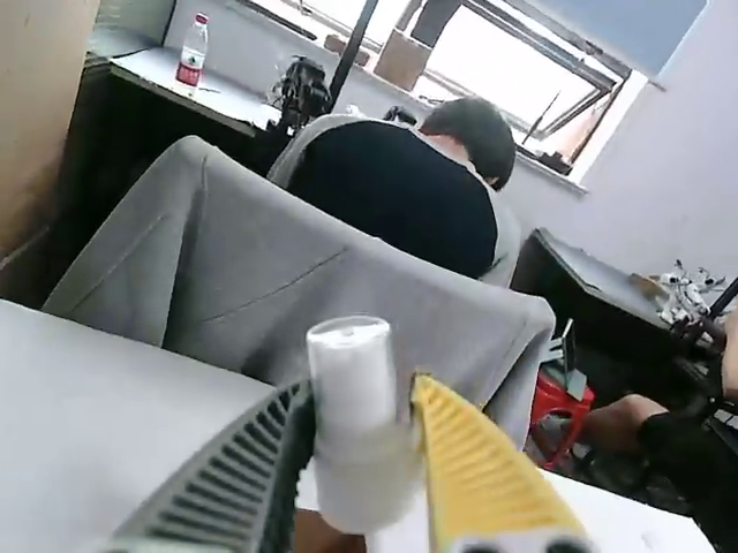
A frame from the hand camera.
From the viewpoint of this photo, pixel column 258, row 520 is 82 mm away.
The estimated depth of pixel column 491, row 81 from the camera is 2045 mm.
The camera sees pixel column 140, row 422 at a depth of 415 mm.
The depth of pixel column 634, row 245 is 2252 mm.
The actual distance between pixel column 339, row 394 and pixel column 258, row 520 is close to 38 mm.
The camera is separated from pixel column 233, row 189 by 464 mm.
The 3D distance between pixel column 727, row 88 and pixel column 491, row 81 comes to 873 mm.
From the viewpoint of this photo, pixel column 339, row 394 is 117 mm away.
